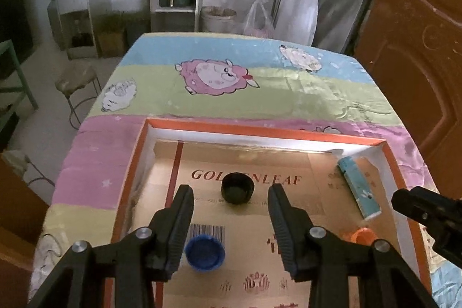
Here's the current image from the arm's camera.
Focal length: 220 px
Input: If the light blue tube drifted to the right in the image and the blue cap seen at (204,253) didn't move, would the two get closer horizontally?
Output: no
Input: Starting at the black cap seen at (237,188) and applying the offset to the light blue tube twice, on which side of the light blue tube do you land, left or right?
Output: right
